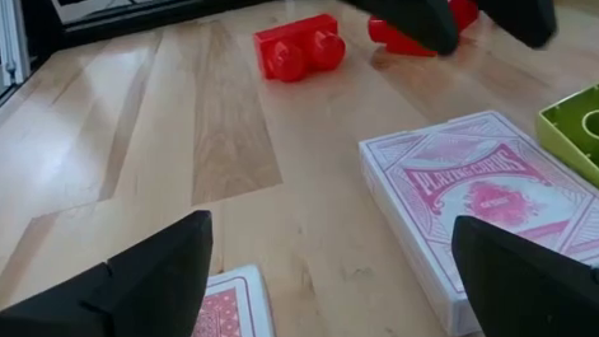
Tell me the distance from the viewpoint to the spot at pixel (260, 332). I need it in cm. ~11.8cm
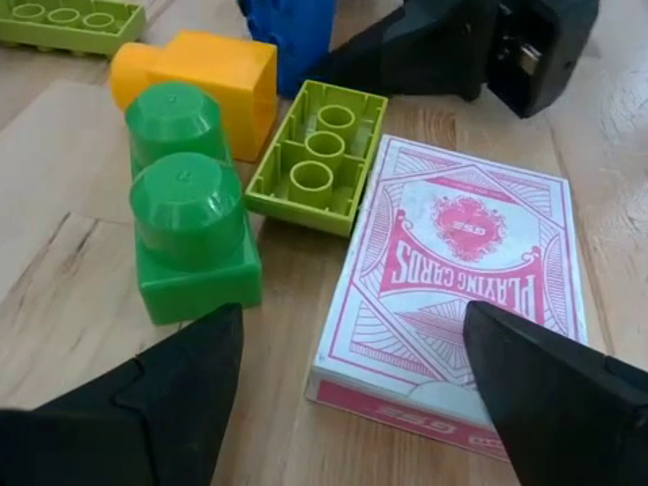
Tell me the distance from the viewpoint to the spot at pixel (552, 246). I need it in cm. ~12.5cm
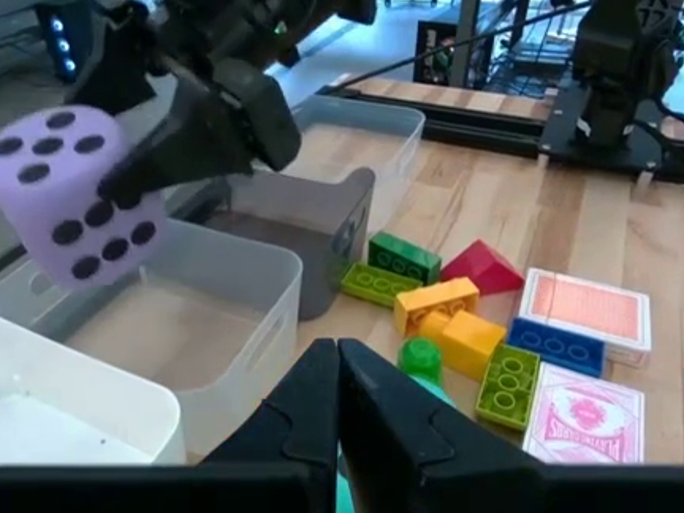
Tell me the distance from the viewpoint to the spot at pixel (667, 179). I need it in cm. ~59.9cm
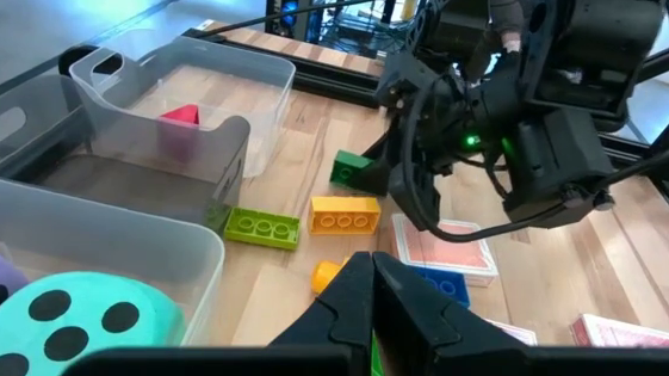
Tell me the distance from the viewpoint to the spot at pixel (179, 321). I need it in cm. ~20.9cm
